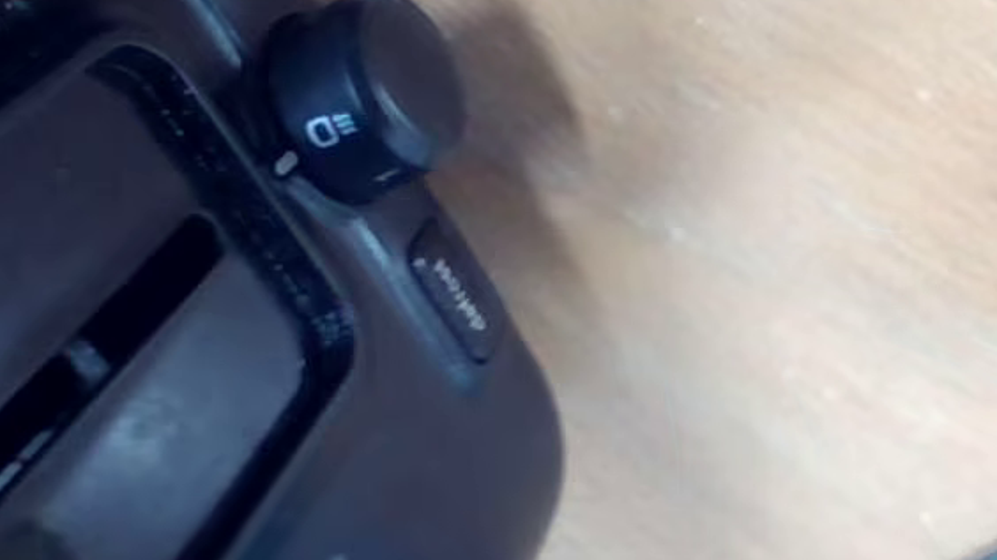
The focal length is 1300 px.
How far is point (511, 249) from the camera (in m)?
0.323
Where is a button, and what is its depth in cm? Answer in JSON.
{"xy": [446, 269], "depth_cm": 26.2}
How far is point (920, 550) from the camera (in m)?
0.336
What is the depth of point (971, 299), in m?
0.290
